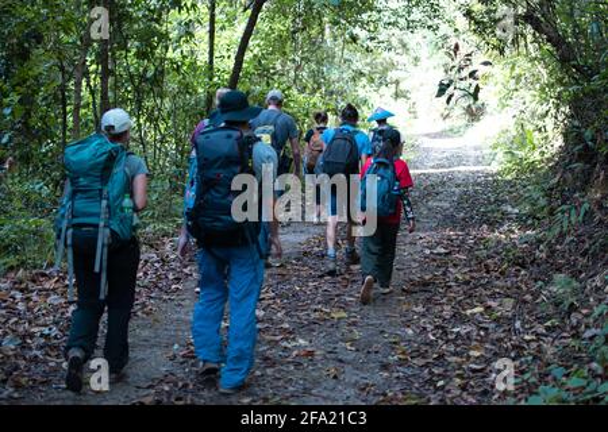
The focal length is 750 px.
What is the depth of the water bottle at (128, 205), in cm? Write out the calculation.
Edges: (127, 193), (129, 214)
Actual size ≈ 16.2 cm
Size in the image = sqrt((129 - 127)^2 + (214 - 193)^2) = 21 px
Depth = focal length * actual size / size in the image = 750 * 16.2 / 21 = 578.6 cm
